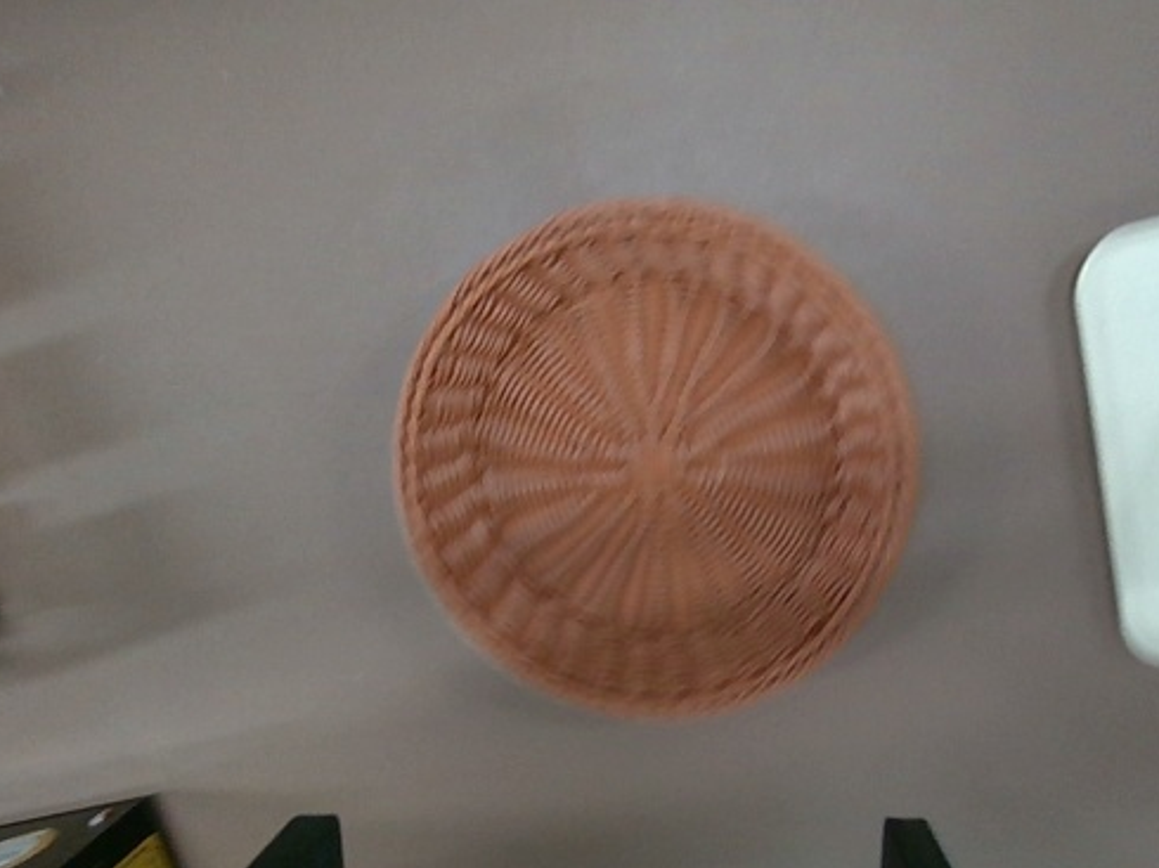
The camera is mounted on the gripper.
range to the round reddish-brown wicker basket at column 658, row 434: 54.6cm
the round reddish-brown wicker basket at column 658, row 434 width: 28.7cm
